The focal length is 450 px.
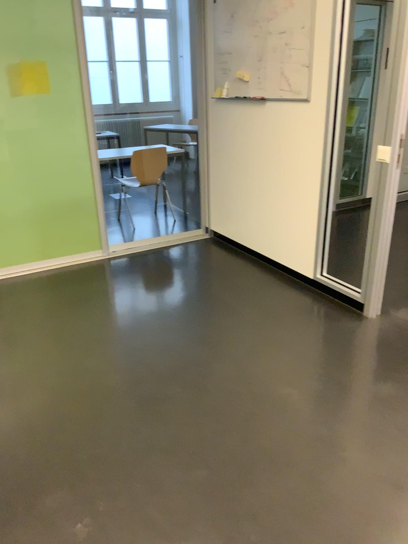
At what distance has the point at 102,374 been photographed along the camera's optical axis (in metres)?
2.41

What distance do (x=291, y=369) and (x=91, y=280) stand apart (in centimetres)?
182

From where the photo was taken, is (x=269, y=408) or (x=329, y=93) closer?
(x=269, y=408)

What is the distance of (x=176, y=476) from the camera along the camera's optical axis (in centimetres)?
177

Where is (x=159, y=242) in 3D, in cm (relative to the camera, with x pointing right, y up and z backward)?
(-41, 23, -430)

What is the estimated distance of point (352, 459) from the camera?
5.99ft

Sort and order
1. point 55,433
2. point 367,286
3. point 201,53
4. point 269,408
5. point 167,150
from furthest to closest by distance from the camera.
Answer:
point 167,150
point 201,53
point 367,286
point 269,408
point 55,433

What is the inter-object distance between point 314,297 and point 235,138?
60.6 inches

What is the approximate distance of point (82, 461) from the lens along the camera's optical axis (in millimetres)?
1851

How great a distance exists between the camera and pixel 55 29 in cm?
335

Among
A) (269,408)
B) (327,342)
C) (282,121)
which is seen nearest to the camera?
(269,408)

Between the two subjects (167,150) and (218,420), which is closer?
(218,420)

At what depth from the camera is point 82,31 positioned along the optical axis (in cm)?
351

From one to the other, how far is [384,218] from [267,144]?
3.90 ft

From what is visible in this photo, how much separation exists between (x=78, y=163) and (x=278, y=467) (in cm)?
288

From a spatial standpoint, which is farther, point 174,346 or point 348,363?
point 174,346

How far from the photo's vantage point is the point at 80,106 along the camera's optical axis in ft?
11.8

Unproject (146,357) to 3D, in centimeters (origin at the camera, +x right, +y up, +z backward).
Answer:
(-32, -51, -256)

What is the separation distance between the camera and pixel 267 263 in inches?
149

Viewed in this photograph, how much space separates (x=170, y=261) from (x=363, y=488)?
2551mm

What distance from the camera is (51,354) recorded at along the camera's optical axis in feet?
8.49

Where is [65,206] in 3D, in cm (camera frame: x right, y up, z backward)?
(-115, 50, -381)

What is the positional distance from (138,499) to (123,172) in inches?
152
